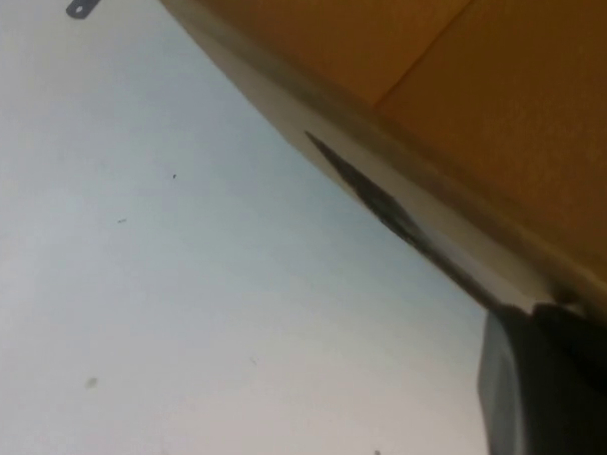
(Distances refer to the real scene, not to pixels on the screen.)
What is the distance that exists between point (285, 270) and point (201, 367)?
0.273 feet

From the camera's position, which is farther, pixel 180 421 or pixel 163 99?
pixel 163 99

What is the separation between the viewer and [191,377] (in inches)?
15.24

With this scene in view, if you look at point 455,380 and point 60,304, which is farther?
point 60,304

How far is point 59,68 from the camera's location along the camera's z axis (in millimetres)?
528

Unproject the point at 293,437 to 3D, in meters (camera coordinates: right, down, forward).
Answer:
(-0.006, 0.125, 0.357)

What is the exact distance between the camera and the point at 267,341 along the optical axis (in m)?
0.39

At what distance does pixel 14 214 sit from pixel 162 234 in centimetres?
13.1

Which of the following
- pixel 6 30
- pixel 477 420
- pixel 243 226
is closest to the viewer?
pixel 477 420

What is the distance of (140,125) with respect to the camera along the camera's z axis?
48.4 cm

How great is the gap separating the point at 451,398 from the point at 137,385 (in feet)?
0.65

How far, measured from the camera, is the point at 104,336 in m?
0.41

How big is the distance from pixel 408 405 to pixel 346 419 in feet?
0.12

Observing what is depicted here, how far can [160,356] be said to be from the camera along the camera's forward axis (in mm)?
398

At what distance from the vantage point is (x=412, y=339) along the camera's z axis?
0.36m

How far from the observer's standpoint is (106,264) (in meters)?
0.44

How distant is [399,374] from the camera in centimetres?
35.6

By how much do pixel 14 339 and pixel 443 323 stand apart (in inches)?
11.74

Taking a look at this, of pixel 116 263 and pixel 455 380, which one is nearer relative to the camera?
pixel 455 380

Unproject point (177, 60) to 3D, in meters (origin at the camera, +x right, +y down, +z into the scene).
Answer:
(-0.105, -0.140, 0.506)

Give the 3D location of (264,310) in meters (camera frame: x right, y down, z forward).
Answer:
(-0.026, 0.055, 0.394)

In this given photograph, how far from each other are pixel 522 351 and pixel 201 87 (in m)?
0.44

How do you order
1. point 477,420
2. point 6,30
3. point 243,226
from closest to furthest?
point 477,420 → point 243,226 → point 6,30
